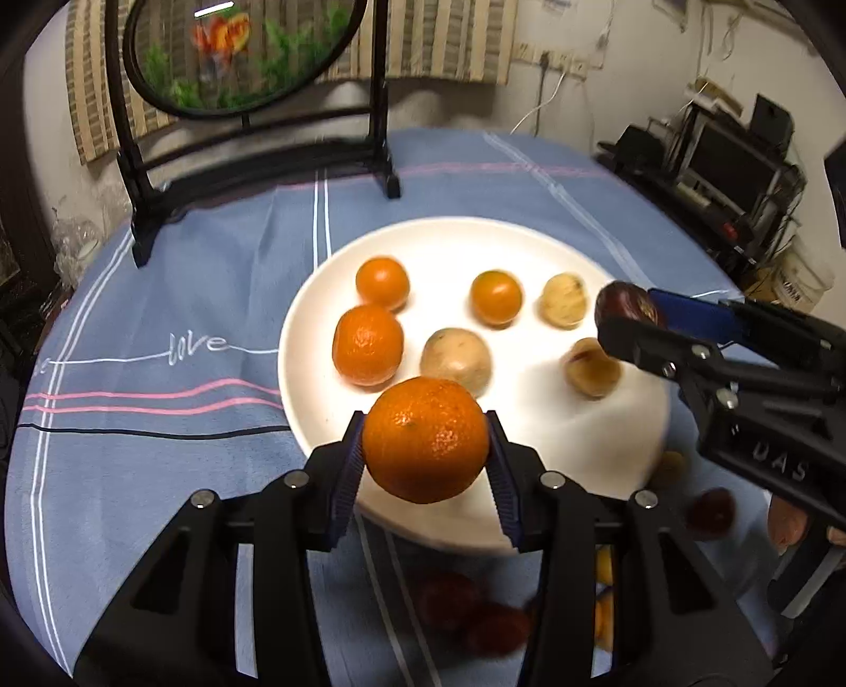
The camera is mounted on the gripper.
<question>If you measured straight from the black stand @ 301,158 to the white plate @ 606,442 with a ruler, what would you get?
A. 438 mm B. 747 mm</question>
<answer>A</answer>
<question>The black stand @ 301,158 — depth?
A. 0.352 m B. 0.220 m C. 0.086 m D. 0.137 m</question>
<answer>A</answer>
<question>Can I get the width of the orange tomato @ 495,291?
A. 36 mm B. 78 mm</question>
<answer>A</answer>
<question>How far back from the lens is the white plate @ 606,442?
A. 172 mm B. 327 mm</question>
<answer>A</answer>
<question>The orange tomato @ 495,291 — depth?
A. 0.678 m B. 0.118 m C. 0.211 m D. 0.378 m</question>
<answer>C</answer>
